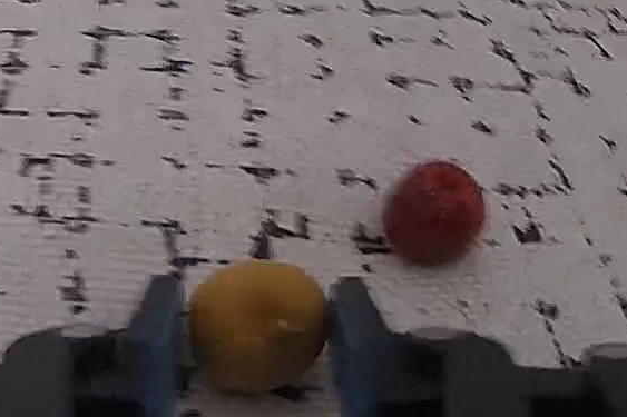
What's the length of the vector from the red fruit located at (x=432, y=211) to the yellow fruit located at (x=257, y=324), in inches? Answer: about 2.6 in
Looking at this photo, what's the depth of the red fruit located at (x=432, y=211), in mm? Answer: about 188 mm
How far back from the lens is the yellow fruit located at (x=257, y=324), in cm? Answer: about 13.6 cm
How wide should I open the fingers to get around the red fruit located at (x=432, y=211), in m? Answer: about 0.024 m
